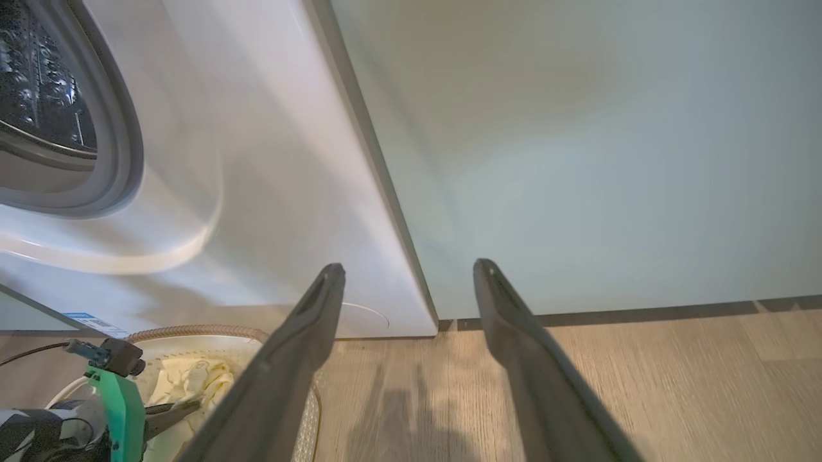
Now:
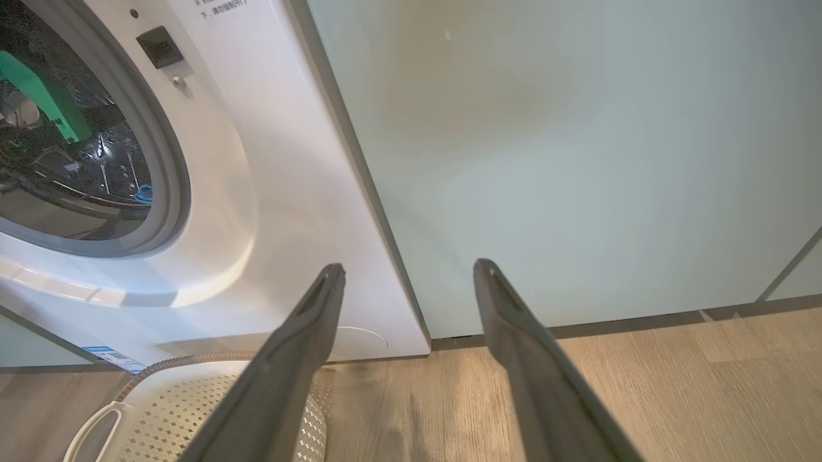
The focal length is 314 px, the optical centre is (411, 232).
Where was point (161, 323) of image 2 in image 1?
[134, 292]
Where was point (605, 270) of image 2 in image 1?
[664, 249]
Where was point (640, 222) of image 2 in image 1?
[728, 186]
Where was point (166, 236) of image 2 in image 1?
[118, 194]
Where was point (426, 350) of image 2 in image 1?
[433, 331]
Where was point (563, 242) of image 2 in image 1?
[618, 211]
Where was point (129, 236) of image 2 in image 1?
[77, 190]
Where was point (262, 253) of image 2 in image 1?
[228, 214]
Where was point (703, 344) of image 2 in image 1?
[756, 338]
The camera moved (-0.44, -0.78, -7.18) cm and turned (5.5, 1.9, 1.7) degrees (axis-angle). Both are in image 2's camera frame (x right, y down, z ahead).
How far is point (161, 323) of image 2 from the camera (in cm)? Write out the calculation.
Same point in image 1: (134, 292)
Lens distortion: too large to triangulate
Depth ≈ 43.1 cm
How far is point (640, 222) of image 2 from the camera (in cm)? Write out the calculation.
Same point in image 1: (728, 186)
Lens distortion: too large to triangulate
Depth ≈ 28.3 cm
